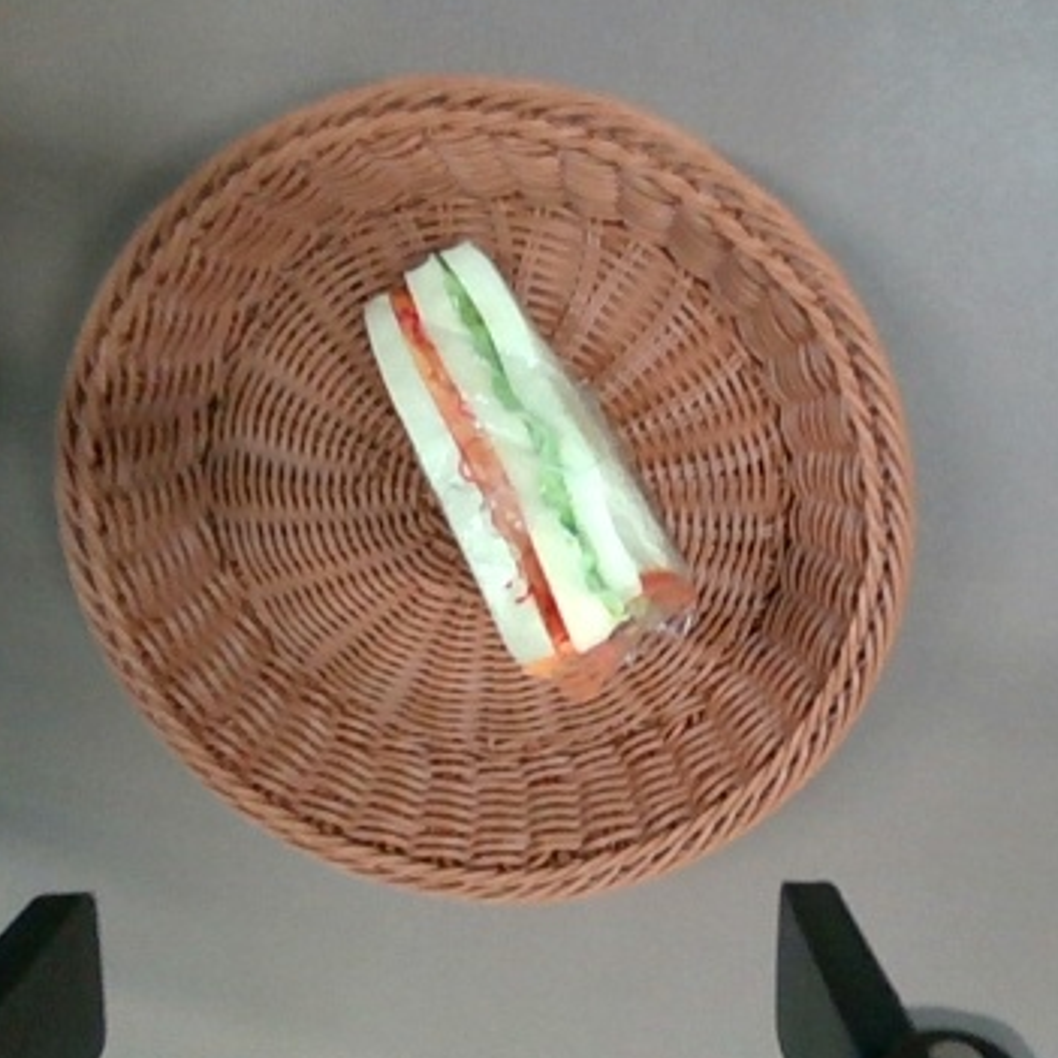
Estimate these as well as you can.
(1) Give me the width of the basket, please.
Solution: Somewhere near 0.29 m.
